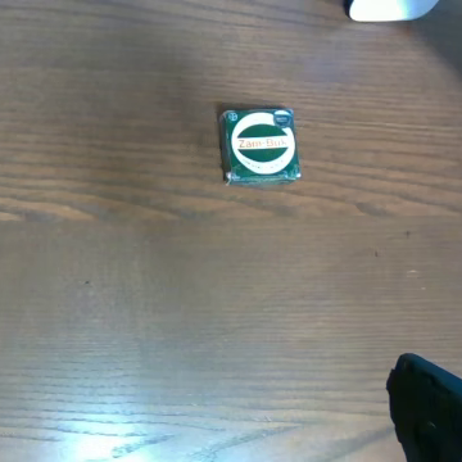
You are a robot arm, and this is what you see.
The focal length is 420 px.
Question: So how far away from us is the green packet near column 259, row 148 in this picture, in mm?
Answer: 362 mm.

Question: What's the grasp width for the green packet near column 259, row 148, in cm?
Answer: 6.5 cm.

